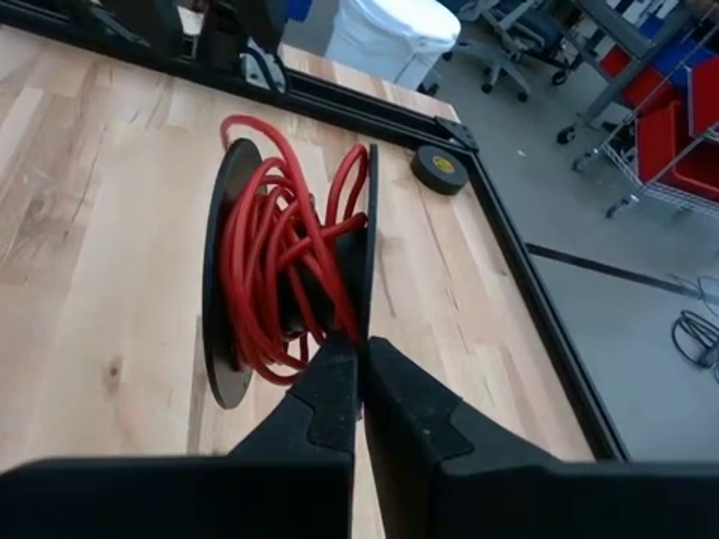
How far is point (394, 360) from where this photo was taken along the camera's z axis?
0.091 metres

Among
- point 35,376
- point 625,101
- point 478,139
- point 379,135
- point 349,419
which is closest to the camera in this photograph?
point 349,419

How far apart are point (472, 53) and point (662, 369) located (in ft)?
7.934

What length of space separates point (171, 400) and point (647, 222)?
11.017ft

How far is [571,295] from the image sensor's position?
2.155 meters

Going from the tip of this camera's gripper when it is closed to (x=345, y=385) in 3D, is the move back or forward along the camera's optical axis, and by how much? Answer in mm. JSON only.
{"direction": "back", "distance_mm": 31}

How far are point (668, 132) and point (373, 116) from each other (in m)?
2.752

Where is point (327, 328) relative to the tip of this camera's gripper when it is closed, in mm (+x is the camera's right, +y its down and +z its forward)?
(-9, -4, 17)

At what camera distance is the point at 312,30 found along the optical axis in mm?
2420

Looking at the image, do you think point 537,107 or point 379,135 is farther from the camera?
point 537,107

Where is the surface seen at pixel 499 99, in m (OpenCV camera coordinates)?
(0.933, -1.146, 3.370)

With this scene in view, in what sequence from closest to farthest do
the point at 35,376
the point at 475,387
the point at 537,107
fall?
the point at 35,376
the point at 475,387
the point at 537,107

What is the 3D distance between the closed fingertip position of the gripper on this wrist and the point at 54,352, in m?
0.265

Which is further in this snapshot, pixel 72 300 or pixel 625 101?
pixel 625 101

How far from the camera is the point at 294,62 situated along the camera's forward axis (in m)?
0.684

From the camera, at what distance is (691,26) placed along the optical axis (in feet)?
9.449

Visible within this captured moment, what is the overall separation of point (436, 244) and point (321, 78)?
28.4 centimetres

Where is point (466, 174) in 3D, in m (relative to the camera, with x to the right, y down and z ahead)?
(0.139, -0.125, 0.655)

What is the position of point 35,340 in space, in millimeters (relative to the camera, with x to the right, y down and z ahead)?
(-205, 45, 287)

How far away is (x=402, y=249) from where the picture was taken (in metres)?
0.521

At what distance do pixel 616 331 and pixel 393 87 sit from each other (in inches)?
70.20

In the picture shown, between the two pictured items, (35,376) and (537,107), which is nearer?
(35,376)

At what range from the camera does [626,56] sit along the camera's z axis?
324.6 centimetres

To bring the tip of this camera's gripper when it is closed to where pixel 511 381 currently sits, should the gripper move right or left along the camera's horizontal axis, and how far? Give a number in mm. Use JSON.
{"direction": "right", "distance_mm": 140}

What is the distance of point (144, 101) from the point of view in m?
0.487

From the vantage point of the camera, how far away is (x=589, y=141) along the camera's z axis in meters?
3.500

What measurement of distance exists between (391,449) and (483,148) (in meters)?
2.836
